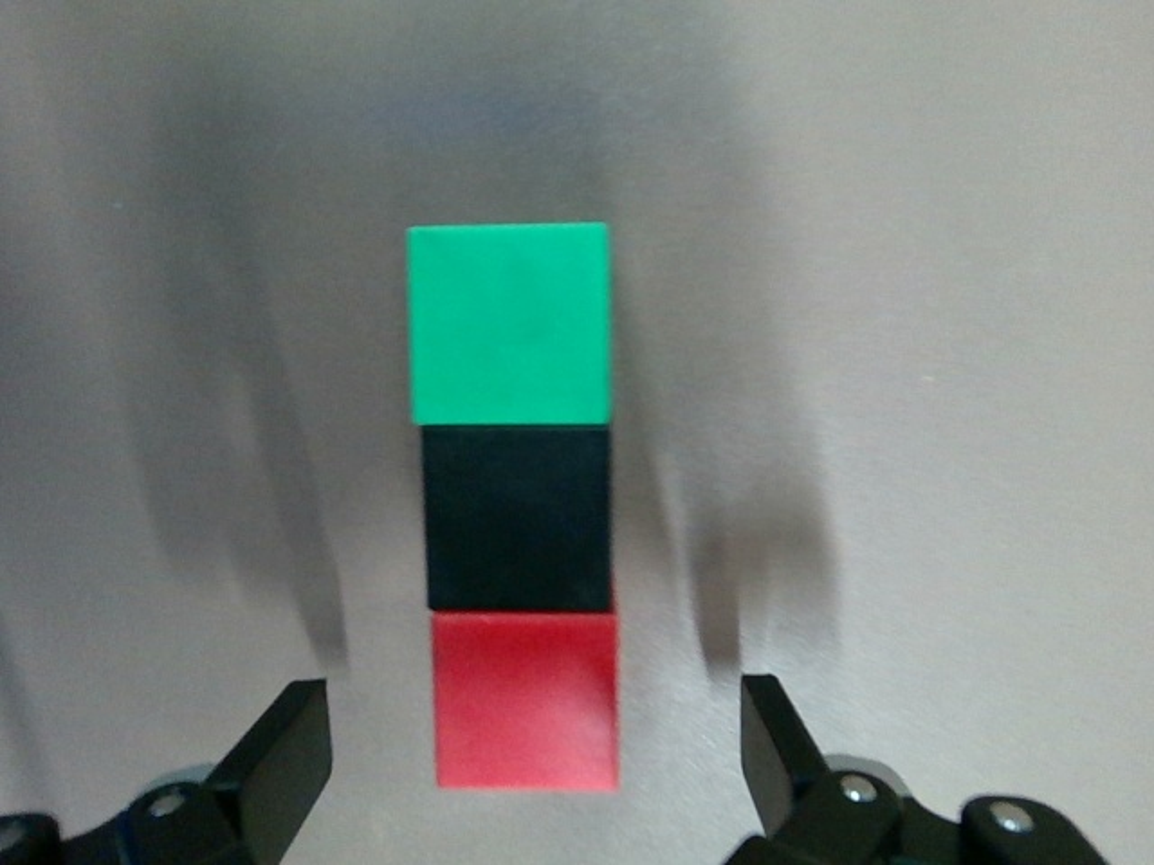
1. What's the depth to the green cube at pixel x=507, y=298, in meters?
Estimated at 0.125 m.
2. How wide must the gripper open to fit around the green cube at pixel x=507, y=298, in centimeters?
It measures about 3.6 cm.
